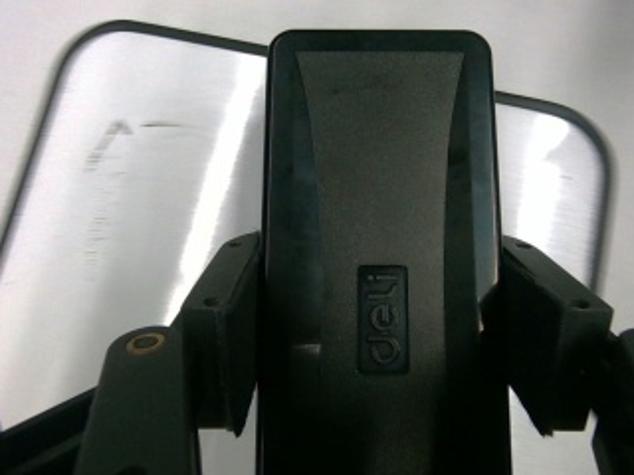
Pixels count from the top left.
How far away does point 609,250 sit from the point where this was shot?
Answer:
11.3 cm
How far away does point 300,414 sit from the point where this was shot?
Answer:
7.4 cm
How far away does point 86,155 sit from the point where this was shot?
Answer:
12.8 cm
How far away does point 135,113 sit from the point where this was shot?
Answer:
12.8 cm
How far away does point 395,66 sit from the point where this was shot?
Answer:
8.5 cm
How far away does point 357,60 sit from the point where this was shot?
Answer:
8.5 cm
